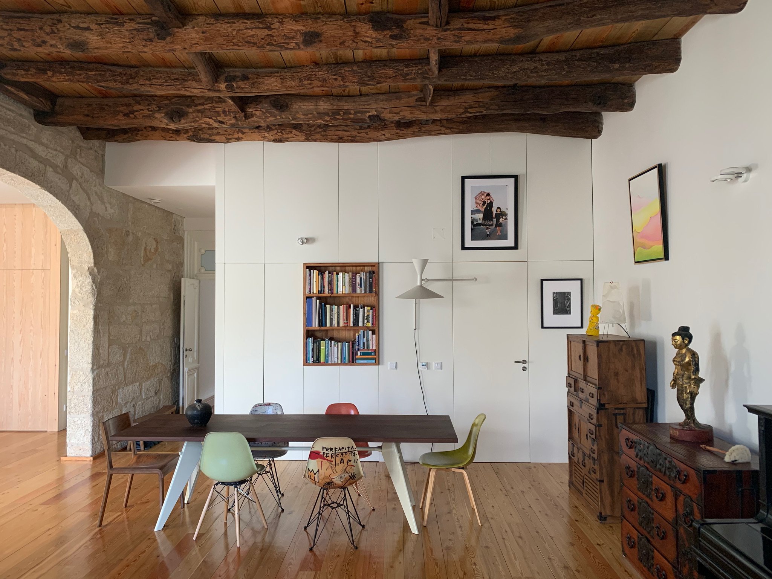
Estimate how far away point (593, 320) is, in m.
4.121
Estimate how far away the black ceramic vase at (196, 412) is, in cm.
380.5
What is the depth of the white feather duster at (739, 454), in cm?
246.7
